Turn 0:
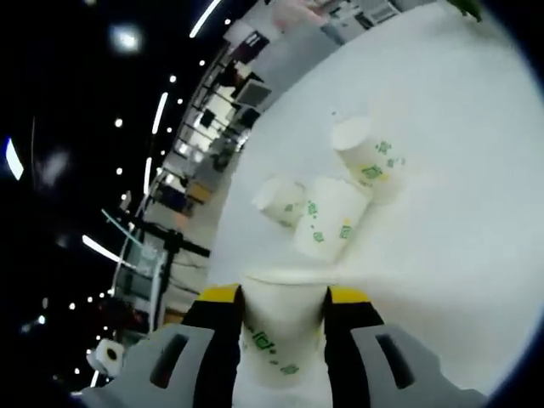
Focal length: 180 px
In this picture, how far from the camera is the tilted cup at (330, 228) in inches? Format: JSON {"result_in": 6.4}
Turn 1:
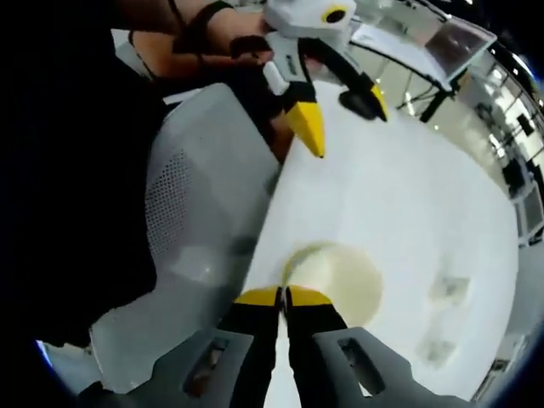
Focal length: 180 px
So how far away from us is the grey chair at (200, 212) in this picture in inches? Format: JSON {"result_in": 7.5}
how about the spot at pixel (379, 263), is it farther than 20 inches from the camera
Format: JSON {"result": false}
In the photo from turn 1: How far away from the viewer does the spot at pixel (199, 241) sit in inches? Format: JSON {"result_in": 7.9}
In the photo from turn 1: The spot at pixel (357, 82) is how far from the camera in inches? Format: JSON {"result_in": 6.3}
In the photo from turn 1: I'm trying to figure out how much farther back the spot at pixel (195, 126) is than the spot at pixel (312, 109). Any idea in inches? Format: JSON {"result_in": 1.4}
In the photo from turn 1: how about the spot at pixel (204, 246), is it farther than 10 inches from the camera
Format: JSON {"result": false}
